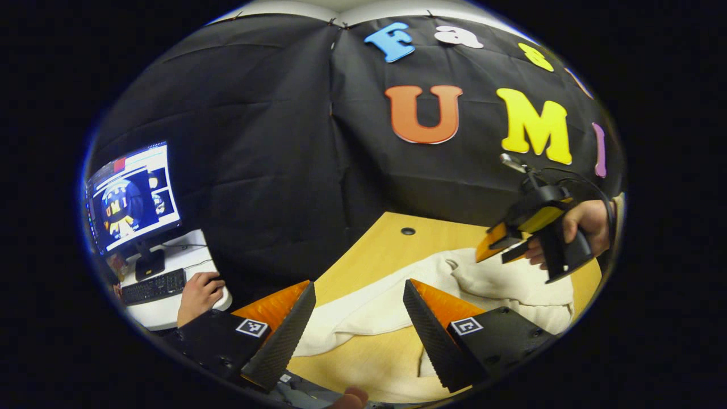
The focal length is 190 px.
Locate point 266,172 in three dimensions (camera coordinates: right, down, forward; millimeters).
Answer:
(-392, -173, 652)

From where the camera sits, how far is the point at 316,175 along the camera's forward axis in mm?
775

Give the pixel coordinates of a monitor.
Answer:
(133, 196)

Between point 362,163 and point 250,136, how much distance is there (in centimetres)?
51.0

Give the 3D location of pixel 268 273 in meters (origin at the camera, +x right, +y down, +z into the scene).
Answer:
(-0.478, 0.365, 0.778)

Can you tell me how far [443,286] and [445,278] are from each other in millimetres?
28

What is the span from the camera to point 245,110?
0.509 m

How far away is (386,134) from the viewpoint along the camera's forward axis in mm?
686

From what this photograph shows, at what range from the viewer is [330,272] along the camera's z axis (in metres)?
0.408

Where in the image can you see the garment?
(500, 284)

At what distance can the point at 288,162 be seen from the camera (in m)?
0.689

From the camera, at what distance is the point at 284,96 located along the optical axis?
573mm

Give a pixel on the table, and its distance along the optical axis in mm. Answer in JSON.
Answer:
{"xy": [375, 238], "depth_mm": 570}

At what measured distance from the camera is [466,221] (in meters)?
0.642

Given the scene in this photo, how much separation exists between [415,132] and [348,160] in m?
0.337

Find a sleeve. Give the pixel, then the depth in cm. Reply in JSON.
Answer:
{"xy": [363, 309], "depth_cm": 28.6}

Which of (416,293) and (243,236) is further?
(243,236)

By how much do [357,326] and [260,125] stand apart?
801 mm

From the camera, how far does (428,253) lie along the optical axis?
0.477m

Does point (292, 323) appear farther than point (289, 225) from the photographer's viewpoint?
No
